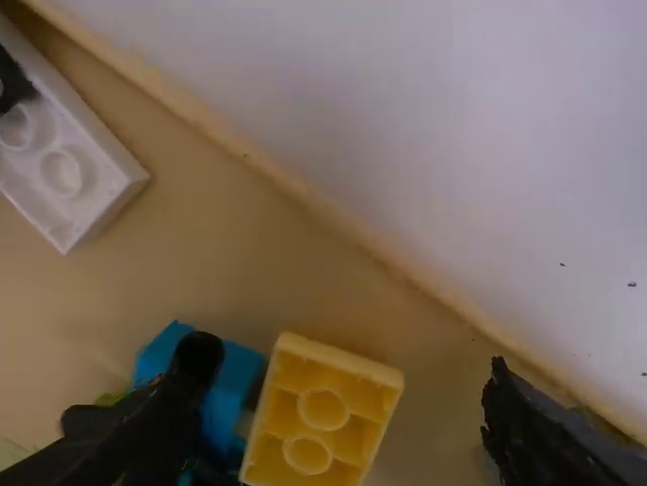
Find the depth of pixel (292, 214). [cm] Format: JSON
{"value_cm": 11}
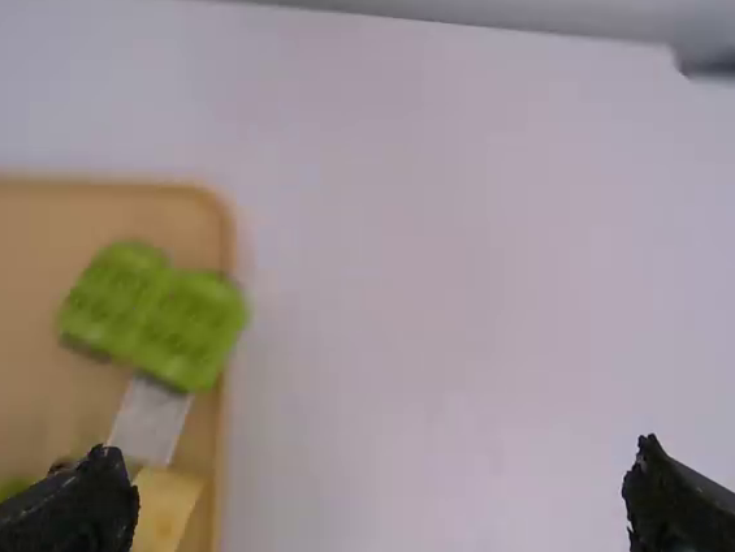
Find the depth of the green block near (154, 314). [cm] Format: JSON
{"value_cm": 26}
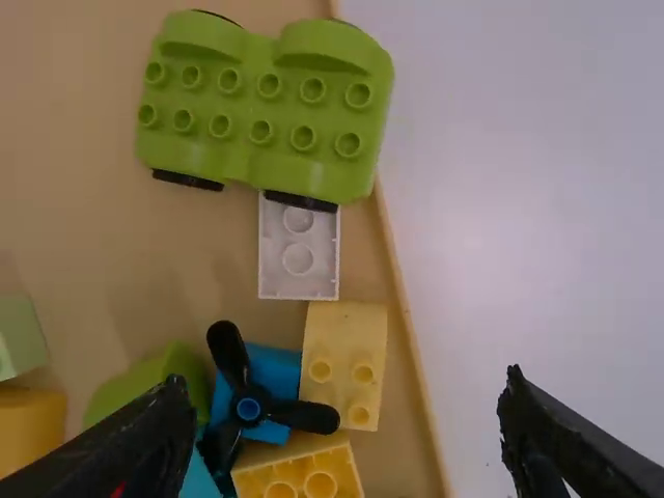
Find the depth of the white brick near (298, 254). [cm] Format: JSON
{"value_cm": 16}
